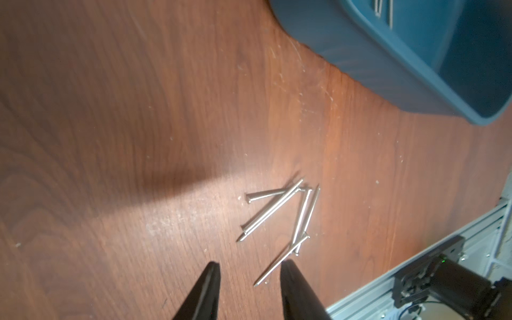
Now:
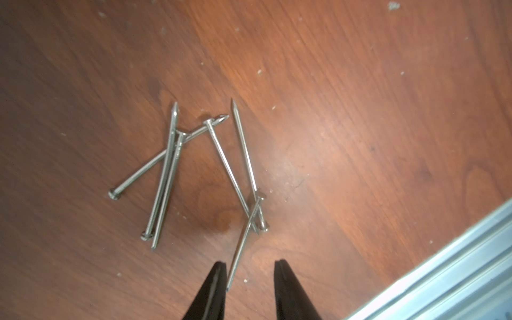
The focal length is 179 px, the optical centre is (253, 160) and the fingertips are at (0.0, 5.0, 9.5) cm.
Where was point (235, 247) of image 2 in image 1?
[274, 258]
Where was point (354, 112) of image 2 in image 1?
[350, 214]
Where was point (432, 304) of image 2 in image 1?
out of view
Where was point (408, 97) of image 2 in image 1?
[366, 217]
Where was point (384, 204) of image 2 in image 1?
[339, 261]
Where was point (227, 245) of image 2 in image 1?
[272, 255]
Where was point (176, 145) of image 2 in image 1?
[292, 193]
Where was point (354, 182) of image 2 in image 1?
[335, 245]
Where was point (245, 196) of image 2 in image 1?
[297, 232]
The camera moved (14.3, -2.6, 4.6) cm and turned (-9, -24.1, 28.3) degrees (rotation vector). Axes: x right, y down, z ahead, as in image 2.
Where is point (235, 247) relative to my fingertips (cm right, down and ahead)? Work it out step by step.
In image 1: (274, 258)
Lens distortion: small
With the camera's turn undone = (274, 258) rotated by (9, 24.1, -28.3) degrees = (399, 197)
Parallax in x = 399 - 235 = 164 px
Pixels from centre = 399 - 253 = 146 px
Depth = (focal length * move right - pixels from centre * move ahead) / parallax = (179 * 14.3 - 146 * 4.6) / 164 = (2559.7 - 671.6) / 164 = 1888.1 / 164 = 11.5 cm
Right of the camera: about -1.2 cm
Down from the camera: about 5.2 cm
From the fingertips = (right, down, depth) - fingertips = (-1.2, 5.2, 11.5) - (0.0, 5.0, 9.5) = (-1.2, 0.2, 2.0) cm
Would the fingertips close on that exact spot? no
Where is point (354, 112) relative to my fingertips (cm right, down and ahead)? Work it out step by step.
In image 1: (350, 214)
Lens distortion: small
With the camera's turn undone = (350, 214) rotated by (9, 24.1, -28.3) degrees = (497, 104)
Parallax in x = 497 - 354 = 143 px
Pixels from centre = 497 - 253 = 244 px
Depth = (focal length * move right - pixels from centre * move ahead) / parallax = (179 * 14.3 - 244 * 4.6) / 143 = (2559.7 - 1122.4) / 143 = 1437.3 / 143 = 10.1 cm
Right of the camera: about 5.7 cm
Down from the camera: about -2.5 cm
From the fingertips = (right, down, depth) - fingertips = (5.7, -2.5, 10.1) - (0.0, 5.0, 9.5) = (5.7, -7.5, 0.6) cm
Would the fingertips close on that exact spot? no
